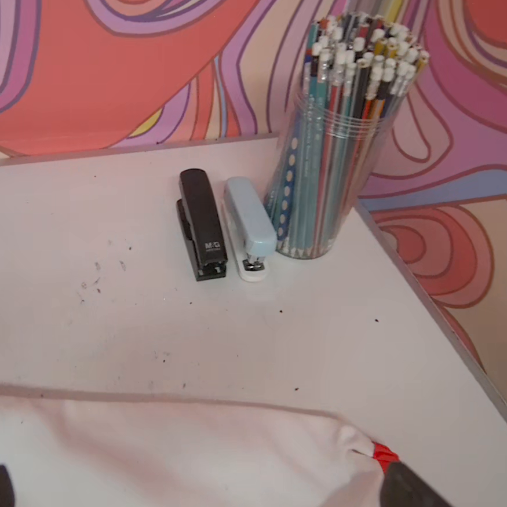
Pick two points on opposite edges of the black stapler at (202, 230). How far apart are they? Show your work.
True size ~ 10.7 cm
Edge pixels: (187, 169), (214, 279)
Size in pixels = sqrt((214 - 187)**2 + (279 - 169)**2) = 113 px
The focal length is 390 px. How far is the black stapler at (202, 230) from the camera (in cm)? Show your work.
Depth = focal length * true size / size in pixels = 390 * 10.7 / 113 = 36.9 cm
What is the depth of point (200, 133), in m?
0.541
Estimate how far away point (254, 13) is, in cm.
44.9
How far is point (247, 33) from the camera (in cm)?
46.4
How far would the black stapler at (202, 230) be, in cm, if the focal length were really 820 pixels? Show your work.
Depth = focal length * true size / size in pixels = 820 * 10.7 / 113 = 77.6 cm
